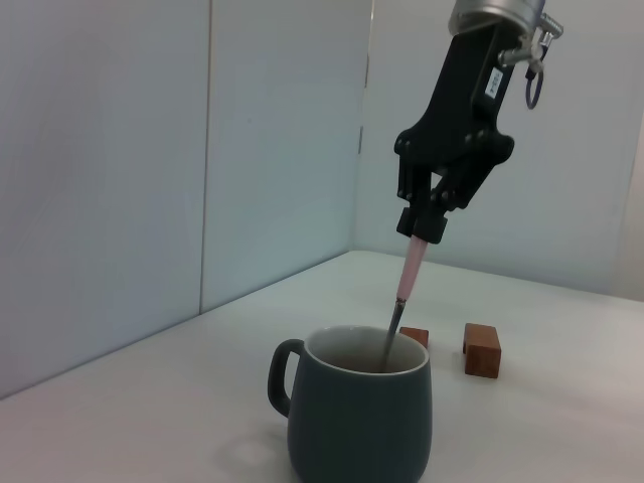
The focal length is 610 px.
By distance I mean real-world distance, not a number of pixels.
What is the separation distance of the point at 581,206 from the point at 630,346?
0.896 ft

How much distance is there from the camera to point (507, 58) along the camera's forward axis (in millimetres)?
422

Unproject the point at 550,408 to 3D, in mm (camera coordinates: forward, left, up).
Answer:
(516, -196, -137)

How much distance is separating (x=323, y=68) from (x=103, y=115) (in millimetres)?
398

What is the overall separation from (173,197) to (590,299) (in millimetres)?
569

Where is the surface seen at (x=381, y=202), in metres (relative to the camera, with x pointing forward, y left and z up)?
(0.990, -0.108, 0.067)

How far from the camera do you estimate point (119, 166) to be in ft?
1.734

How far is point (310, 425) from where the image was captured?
0.367 m

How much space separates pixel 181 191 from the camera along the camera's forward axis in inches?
23.89

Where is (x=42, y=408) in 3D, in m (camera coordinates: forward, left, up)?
(0.460, 0.202, -0.122)

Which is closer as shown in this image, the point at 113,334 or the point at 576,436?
the point at 576,436

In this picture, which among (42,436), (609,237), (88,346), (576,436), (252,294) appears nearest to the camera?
(42,436)

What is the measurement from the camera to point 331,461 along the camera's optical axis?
1.180 feet

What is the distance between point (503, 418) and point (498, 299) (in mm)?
330

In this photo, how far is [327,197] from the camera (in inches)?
35.65

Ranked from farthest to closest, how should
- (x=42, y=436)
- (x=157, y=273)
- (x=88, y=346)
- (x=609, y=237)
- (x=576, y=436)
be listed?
(x=609, y=237) → (x=157, y=273) → (x=88, y=346) → (x=576, y=436) → (x=42, y=436)

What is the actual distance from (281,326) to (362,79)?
0.464 m

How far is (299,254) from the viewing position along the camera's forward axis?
85.4 centimetres

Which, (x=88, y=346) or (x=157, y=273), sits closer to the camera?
(x=88, y=346)

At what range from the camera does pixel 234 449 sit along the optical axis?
42.5cm

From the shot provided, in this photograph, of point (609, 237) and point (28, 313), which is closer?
point (28, 313)

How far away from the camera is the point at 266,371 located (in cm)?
54.5

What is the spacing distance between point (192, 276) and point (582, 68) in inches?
23.78
